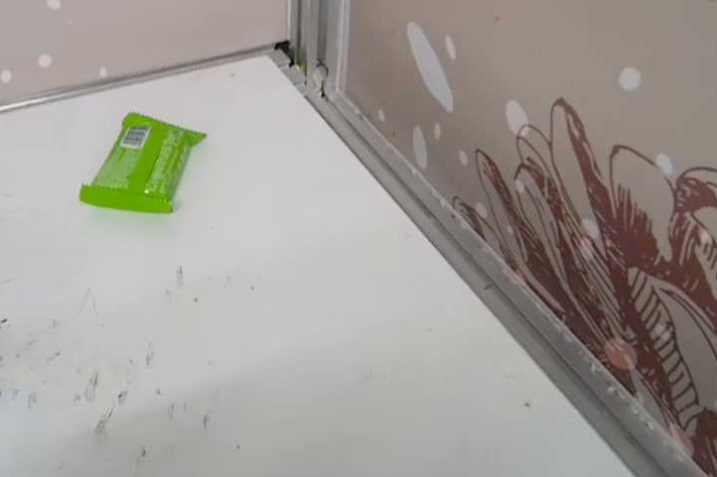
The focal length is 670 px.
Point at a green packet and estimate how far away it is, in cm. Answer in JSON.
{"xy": [140, 176], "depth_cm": 39.1}
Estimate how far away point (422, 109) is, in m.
0.470
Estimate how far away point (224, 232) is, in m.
0.381
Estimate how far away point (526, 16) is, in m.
0.346
